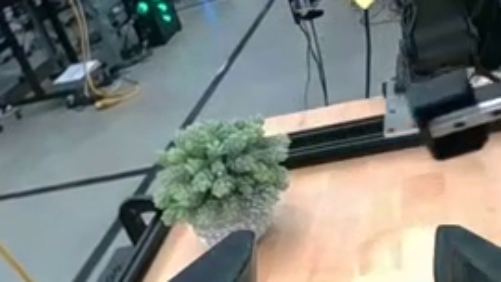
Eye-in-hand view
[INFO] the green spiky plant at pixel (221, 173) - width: 13.7 cm
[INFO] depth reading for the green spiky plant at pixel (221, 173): 62.7 cm
